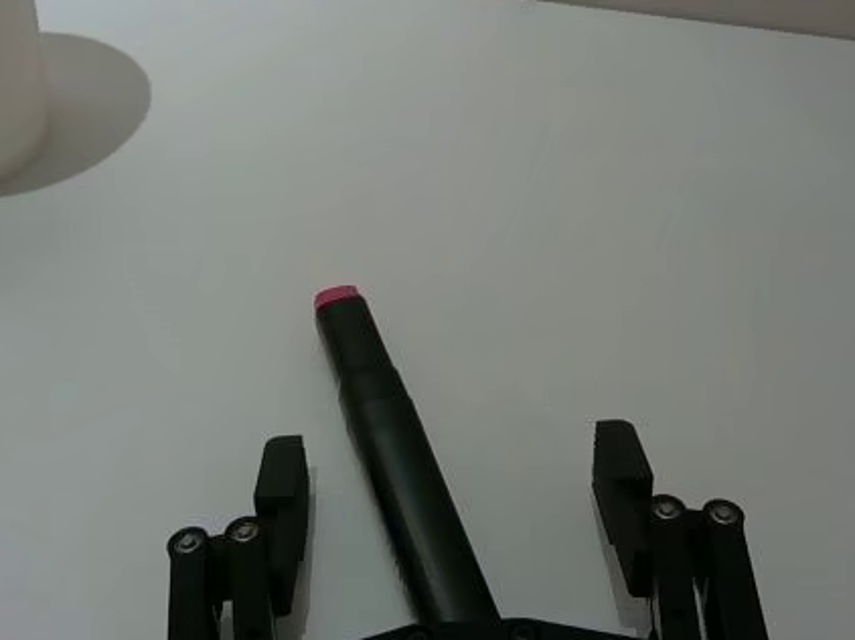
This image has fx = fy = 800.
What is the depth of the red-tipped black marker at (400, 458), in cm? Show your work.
Real size ~ 1.5 cm
Endpoints: (365, 473), (429, 447)
Apparent size = sqrt((429 - 365)**2 + (473 - 447)**2) = 69 px
Depth = focal length * real size / apparent size = 800 * 1.5 / 69 = 17.4 cm
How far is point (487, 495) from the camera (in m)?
0.20
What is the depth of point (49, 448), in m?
0.20
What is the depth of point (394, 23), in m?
0.34
